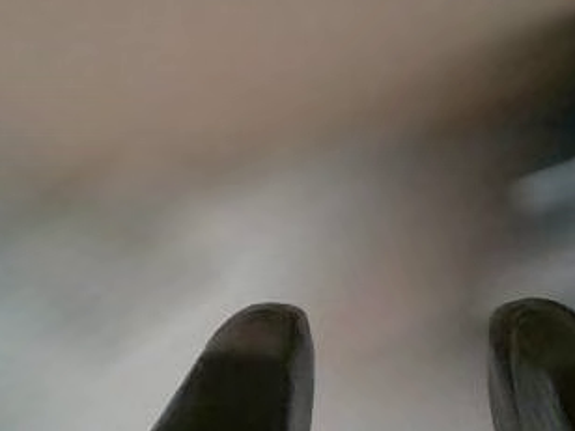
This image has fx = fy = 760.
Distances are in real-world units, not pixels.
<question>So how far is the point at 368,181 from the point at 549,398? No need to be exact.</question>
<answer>77 centimetres</answer>
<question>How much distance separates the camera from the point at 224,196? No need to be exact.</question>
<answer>87 centimetres</answer>
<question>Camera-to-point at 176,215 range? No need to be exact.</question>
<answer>87 centimetres</answer>
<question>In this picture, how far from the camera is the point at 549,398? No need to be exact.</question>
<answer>7 centimetres</answer>
